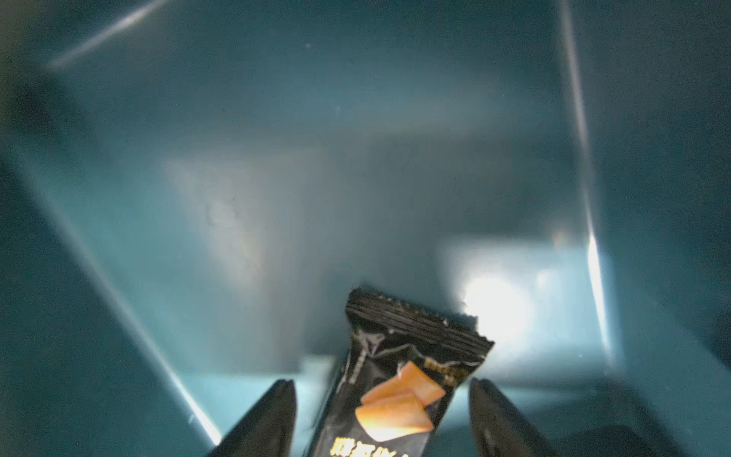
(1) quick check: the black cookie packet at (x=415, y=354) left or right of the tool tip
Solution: Pretty sure it's right.
